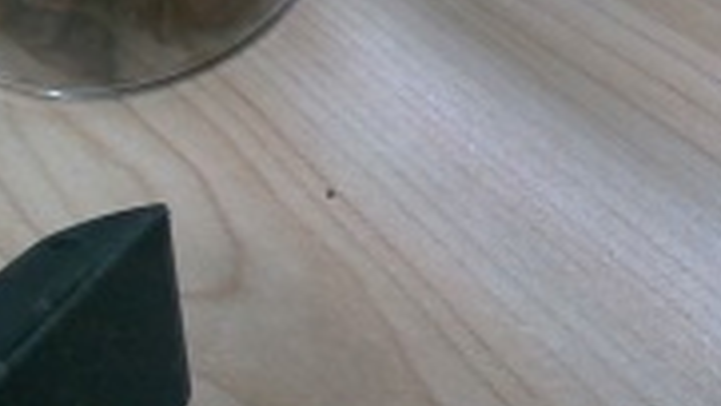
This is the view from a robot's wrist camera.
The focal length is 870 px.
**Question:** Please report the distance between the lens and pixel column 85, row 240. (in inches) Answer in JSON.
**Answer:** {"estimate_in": 3.1}

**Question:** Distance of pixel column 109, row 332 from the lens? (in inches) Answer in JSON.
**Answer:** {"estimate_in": 3.0}

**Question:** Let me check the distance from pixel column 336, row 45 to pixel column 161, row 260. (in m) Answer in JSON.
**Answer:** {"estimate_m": 0.056}

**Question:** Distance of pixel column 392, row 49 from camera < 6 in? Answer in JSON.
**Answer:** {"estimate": true}

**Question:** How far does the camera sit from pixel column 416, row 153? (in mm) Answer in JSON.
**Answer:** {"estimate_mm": 121}

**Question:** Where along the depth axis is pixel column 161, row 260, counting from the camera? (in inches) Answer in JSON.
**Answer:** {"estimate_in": 3.3}

